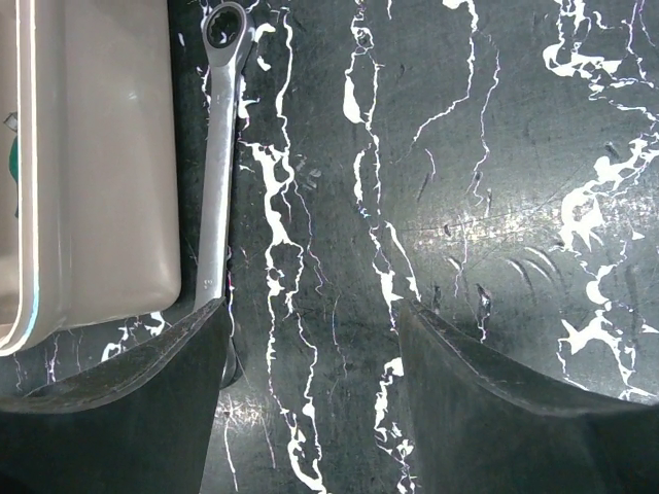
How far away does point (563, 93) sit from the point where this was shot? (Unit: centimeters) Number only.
20.3

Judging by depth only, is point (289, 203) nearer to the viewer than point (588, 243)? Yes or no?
No.

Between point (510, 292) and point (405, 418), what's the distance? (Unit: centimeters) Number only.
7.9

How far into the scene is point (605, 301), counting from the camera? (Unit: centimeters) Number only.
19.1

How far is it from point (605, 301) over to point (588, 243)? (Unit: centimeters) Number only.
2.5

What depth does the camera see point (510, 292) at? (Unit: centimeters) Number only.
20.5

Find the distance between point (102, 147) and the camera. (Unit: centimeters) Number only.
21.8

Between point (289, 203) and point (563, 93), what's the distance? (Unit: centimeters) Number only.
14.4

